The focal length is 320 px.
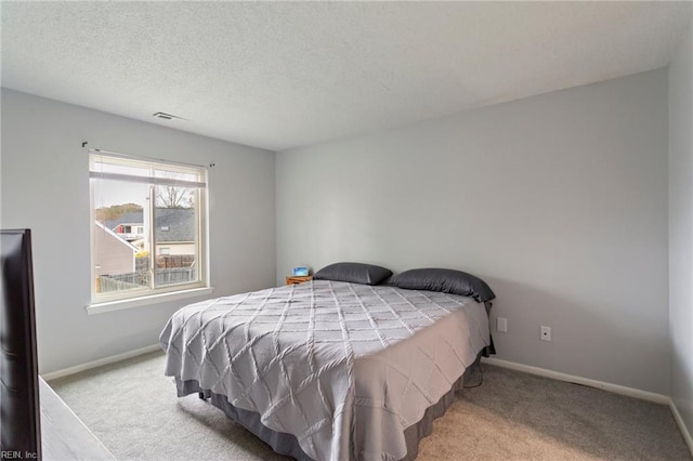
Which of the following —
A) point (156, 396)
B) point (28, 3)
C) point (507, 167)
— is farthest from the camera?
point (507, 167)

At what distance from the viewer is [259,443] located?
183cm

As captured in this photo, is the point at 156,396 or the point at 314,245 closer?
the point at 156,396

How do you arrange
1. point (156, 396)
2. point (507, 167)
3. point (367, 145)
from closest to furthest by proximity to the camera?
point (156, 396)
point (507, 167)
point (367, 145)

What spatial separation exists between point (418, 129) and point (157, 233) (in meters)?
3.01

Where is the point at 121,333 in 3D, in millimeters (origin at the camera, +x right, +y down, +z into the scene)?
(-2182, 1004, 3094)

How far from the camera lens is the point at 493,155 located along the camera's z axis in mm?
2889

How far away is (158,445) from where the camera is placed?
71.5 inches

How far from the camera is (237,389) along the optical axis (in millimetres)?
1761

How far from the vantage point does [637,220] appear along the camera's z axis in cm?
229

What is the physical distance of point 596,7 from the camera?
162 cm

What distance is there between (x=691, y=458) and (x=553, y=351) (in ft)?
3.16

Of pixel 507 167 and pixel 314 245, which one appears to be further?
pixel 314 245

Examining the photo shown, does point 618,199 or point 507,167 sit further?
point 507,167

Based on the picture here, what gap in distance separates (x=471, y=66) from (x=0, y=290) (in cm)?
253

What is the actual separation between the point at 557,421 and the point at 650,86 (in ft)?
7.80

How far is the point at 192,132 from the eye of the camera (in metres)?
3.62

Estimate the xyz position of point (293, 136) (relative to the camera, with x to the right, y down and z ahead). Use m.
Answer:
(-0.63, -1.13, 3.84)

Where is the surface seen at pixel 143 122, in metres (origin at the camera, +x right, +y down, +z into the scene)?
(-2.07, -1.10, 3.25)

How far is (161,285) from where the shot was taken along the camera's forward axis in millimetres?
3516

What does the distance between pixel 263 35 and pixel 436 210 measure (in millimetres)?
2166

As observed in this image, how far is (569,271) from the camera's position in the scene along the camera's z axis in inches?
100

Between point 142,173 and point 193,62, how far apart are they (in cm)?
178
